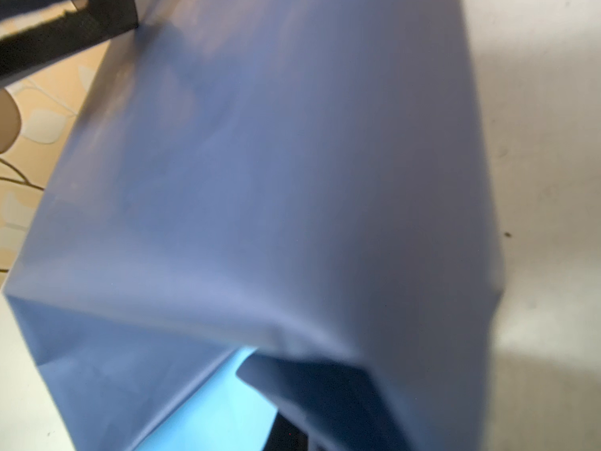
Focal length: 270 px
Seen from the camera, point (519, 80) lies at a depth of 3 inches.
The range offset of point (2, 433) beyond point (527, 94) is 7 inches.
From where the picture was taken, point (590, 256) is about 3 inches away.
The actual distance between point (590, 256) and point (527, 94) is close to 2 inches.
By my estimate, point (546, 199) is 3 inches from the camera.
Point (493, 381) appears at a camera distance of 3 inches.
